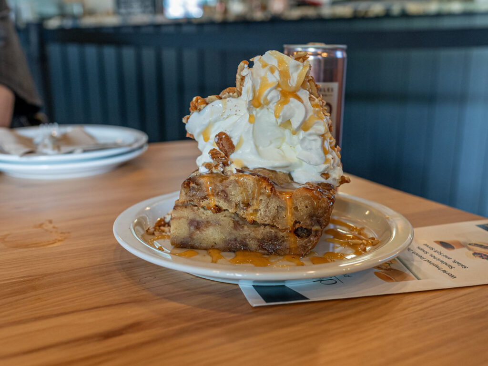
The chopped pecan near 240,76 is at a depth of 53.4cm.
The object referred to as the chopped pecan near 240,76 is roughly 2.7cm long.
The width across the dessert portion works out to 12.6cm.
